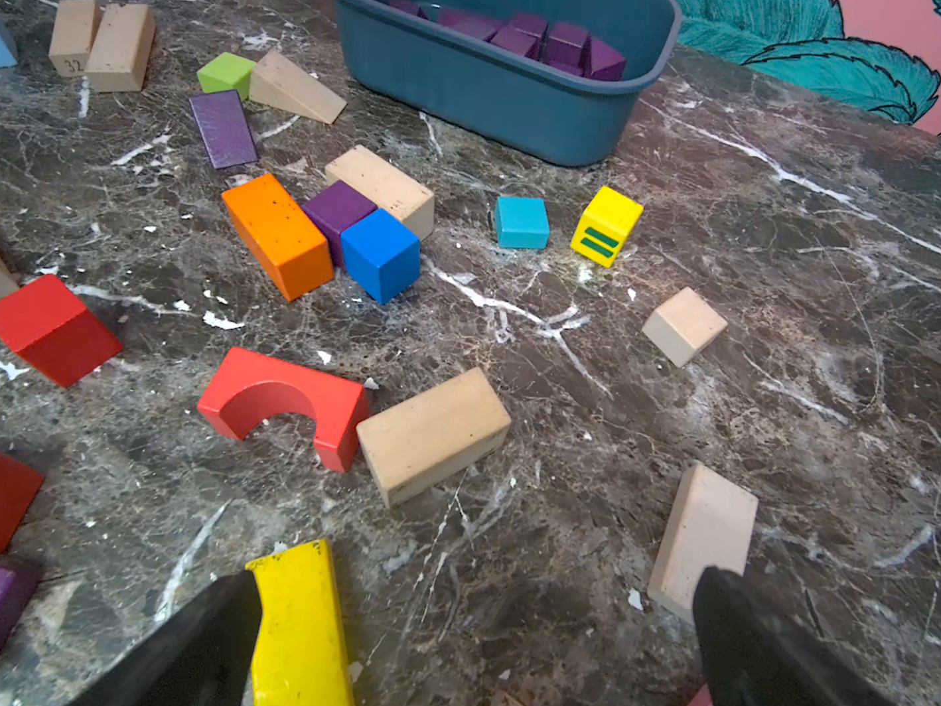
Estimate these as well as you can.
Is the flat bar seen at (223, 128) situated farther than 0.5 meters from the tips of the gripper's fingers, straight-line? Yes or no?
No
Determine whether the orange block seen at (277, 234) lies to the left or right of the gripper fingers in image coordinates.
left
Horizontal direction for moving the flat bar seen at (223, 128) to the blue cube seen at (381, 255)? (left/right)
right
